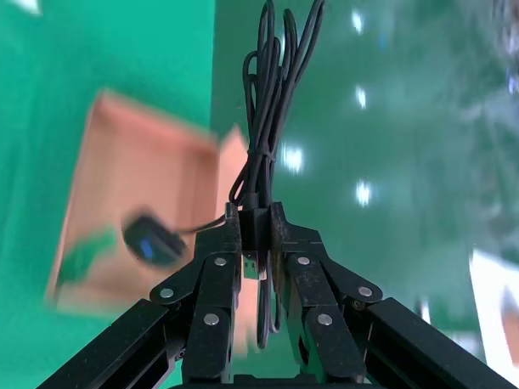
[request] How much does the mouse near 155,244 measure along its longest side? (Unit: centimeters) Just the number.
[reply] 7.9
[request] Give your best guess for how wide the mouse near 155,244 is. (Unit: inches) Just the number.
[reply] 2.0
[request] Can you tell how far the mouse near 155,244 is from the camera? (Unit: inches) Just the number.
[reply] 17.9
